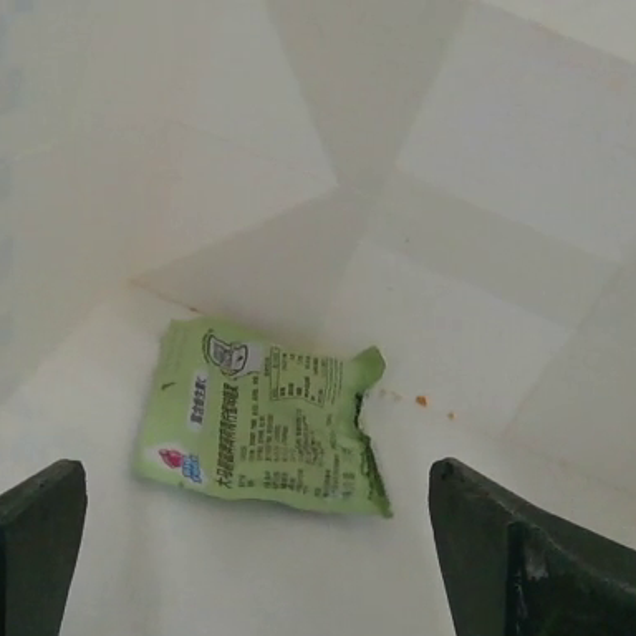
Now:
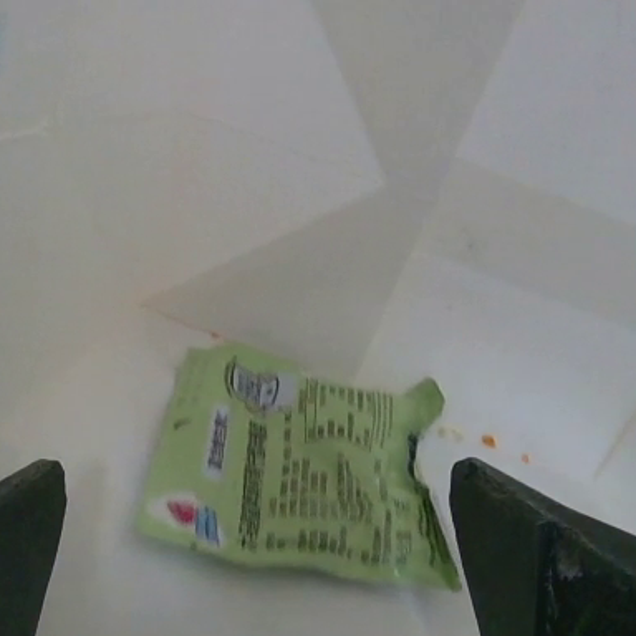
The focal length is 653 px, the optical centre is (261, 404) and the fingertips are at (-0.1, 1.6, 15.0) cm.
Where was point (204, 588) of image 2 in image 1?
[190, 518]
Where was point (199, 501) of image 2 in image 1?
[184, 448]
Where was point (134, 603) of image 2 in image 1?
[134, 527]
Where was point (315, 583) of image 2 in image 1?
[278, 513]
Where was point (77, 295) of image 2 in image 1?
[77, 273]
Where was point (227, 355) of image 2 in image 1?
[204, 327]
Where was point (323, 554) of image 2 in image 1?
[284, 490]
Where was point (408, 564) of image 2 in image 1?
[352, 498]
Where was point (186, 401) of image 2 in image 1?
[171, 366]
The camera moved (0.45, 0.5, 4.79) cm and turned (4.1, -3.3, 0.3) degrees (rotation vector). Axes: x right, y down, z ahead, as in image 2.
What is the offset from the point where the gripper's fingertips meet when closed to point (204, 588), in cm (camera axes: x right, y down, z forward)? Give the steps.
In image 1: (190, 518)
Lens distortion: small
Without the rotation = (190, 518) rotated by (-4.1, 3.3, -0.3) degrees = (228, 566)
Disparity in x = 228 − 204 = 24 px
Pixels from centre = 228 − 261 = -33 px
Depth = (focal length × move right − pixels from centre × move ahead) ÷ disparity = (653 × 0.45 − (-33) × 4.79) ÷ 24 = (293.85 − (-158.07)) ÷ 24 = 451.92 ÷ 24 = 18.8 cm
Right of the camera = (x − centre x) × depth ÷ focal length = (204 − 261) × 18.8 ÷ 653 = -1.6 cm
Down from the camera = (y − centre y) × depth ÷ focal length = (588 − 404) × 18.8 ÷ 653 = 5.3 cm
Offset = (right, down, depth) − fingertips = (-1.6, 5.3, 18.8) − (-0.1, 1.6, 15.0) = (-1.5, 3.7, 3.8) cm
Between the fingers? no
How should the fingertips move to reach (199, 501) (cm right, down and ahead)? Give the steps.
In image 1: (184, 448)
Lens distortion: small
Without the rotation = (184, 448) rotated by (-4.1, 3.3, -0.3) degrees = (222, 495)
Disparity in x = 222 − 199 = 23 px
Pixels from centre = 222 − 261 = -39 px
Depth = (focal length × move right − pixels from centre × move ahead) ÷ disparity = (653 × 0.45 − (-39) × 4.79) ÷ 23 = (293.85 − (-186.81)) ÷ 23 = 480.66 ÷ 23 = 20.9 cm
Right of the camera = (x − centre x) × depth ÷ focal length = (199 − 261) × 20.9 ÷ 653 = -2.0 cm
Down from the camera = (y − centre y) × depth ÷ focal length = (501 − 404) × 20.9 ÷ 653 = 3.1 cm
Offset = (right, down, depth) − fingertips = (-2.0, 3.1, 20.9) − (-0.1, 1.6, 15.0) = (-1.9, 1.5, 5.9) cm
Between the fingers? no
